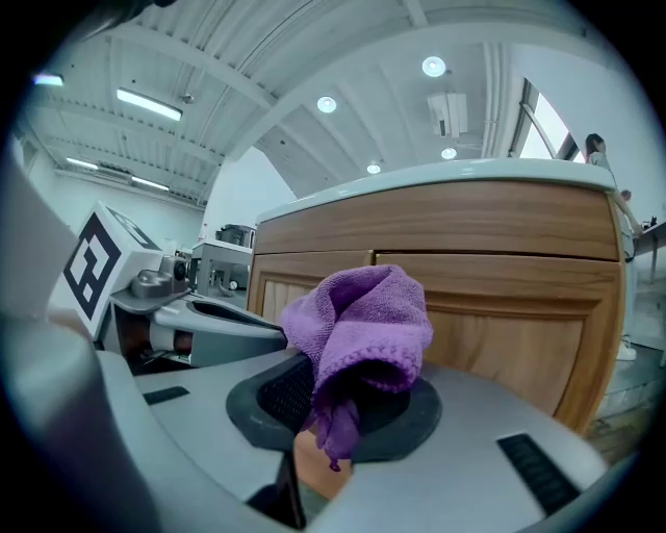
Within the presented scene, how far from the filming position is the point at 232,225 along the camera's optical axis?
2.319 meters

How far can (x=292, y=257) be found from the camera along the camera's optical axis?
0.243 m

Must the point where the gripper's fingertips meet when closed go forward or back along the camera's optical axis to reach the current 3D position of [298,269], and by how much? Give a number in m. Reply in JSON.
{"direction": "forward", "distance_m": 0.127}

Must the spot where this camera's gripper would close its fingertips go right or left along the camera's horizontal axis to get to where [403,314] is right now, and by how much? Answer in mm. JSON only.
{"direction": "right", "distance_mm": 41}

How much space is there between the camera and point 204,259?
748 mm

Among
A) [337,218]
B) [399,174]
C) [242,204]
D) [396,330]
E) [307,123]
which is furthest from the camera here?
[307,123]

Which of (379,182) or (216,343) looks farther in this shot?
(379,182)

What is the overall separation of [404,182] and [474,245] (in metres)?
0.097

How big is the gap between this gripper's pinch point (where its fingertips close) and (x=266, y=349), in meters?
0.048

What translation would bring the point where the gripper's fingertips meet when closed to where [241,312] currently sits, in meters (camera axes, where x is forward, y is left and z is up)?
(0.027, 0.082, 0.010)

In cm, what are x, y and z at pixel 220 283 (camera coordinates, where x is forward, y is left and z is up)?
(110.8, 93.4, -12.6)

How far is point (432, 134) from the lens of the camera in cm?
351.1

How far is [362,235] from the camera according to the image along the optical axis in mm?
177

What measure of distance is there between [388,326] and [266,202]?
173.26 inches

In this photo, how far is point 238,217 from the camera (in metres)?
3.009

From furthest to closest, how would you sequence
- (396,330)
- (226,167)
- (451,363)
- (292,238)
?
(226,167), (292,238), (451,363), (396,330)

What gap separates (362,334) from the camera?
7.1 centimetres

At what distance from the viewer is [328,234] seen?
20.7 centimetres

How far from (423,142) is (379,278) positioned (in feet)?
20.490

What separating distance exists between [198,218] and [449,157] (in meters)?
8.783

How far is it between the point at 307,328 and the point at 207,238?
99.2 cm

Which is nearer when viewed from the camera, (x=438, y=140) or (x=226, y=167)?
(x=226, y=167)

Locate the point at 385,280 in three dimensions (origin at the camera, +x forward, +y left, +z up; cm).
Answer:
(9.4, -3.1, -0.8)

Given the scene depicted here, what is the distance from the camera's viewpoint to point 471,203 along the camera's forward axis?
0.113 m

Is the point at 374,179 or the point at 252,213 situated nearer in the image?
the point at 374,179

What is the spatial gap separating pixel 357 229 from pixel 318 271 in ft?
0.242

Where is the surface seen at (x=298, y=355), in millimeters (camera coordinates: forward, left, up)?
(85, 22, -52)
